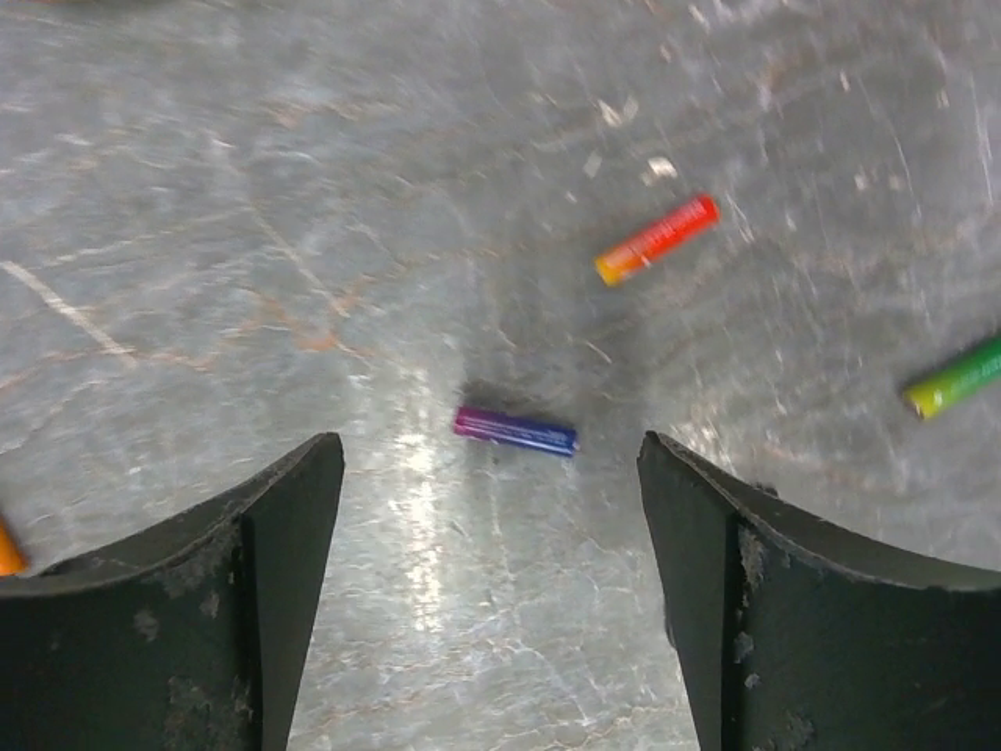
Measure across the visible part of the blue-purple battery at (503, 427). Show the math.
True size ~ 4.3 cm
Edge pixels: (456, 417), (577, 443)
Size in the image = sqrt((577 - 456)**2 + (443 - 417)**2) = 124 px
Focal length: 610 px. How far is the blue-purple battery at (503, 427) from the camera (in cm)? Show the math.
Distance from the camera = focal length * true size / size in the image = 610 * 4.3 / 124 = 21.2 cm
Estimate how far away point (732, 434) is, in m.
0.209
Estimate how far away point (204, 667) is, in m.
0.080
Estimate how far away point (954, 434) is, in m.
0.200
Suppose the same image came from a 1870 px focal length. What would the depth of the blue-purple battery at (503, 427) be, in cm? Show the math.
Distance from the camera = focal length * true size / size in the image = 1870 * 4.3 / 124 = 64.8 cm
